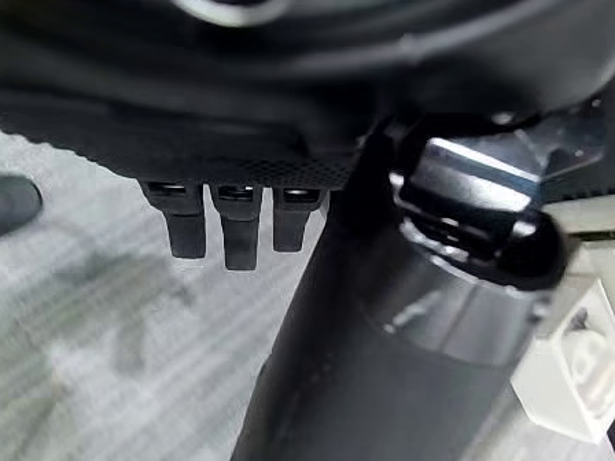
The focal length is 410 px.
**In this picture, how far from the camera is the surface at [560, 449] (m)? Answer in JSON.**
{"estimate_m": 1.013}

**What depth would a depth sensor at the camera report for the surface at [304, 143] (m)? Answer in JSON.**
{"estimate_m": 0.063}

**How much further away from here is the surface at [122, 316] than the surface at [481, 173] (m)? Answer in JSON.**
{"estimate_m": 0.528}

